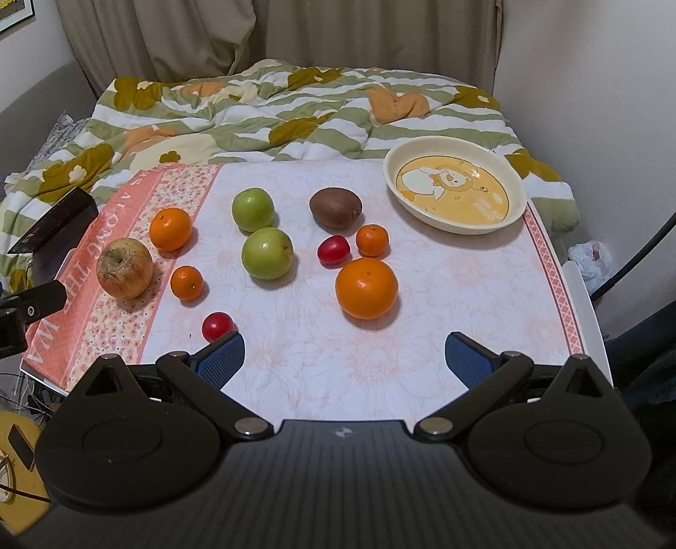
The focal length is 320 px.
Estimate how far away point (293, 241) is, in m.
0.368
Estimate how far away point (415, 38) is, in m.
1.176
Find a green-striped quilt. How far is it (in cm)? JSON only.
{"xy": [273, 111], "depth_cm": 96.3}
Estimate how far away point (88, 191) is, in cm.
78.6
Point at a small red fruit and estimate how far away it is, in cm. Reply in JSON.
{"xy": [334, 248], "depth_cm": 33.3}
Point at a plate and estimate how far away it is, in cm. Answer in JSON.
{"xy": [454, 183], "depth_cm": 41.9}
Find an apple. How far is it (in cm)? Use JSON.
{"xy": [268, 248], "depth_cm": 30.3}
